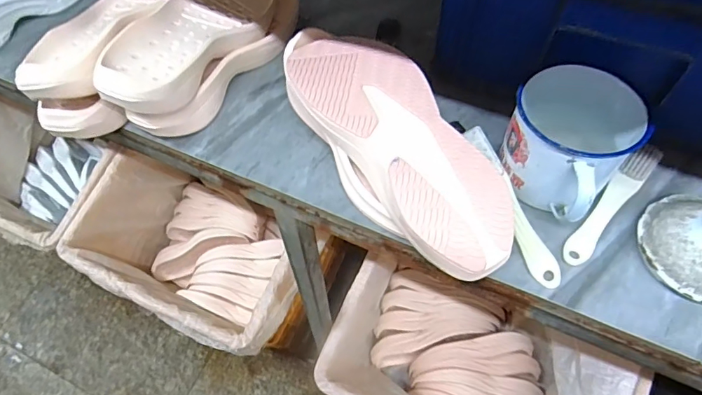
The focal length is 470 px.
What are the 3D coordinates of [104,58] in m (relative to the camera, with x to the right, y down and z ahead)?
(-0.229, -0.129, 0.433)

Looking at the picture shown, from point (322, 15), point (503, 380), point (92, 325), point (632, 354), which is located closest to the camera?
point (632, 354)

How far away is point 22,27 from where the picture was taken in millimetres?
618

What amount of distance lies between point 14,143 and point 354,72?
122.1 cm

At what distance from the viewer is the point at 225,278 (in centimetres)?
110.2

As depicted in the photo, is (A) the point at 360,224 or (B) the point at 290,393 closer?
(A) the point at 360,224

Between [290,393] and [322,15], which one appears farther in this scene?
[290,393]

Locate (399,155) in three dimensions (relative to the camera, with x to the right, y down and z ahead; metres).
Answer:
(0.041, -0.036, 0.396)

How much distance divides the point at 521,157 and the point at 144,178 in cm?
94.0

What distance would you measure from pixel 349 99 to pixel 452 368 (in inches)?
32.57

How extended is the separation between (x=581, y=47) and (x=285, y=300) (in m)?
0.648

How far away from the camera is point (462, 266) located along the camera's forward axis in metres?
0.365

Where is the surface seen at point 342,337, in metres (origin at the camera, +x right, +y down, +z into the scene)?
(-0.014, 0.245, 0.823)

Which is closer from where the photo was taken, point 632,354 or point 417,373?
point 632,354

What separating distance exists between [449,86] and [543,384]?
32.17 inches

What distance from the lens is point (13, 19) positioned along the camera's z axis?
604 millimetres

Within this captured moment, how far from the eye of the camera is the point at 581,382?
2.520 ft

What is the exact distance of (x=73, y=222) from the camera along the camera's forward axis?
3.181 feet

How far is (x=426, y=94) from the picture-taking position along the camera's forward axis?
0.426 m

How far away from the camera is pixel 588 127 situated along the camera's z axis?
17.52 inches

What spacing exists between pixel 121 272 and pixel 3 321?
733mm

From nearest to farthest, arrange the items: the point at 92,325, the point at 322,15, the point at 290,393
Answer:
the point at 322,15
the point at 290,393
the point at 92,325

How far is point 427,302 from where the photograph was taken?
110.4 centimetres
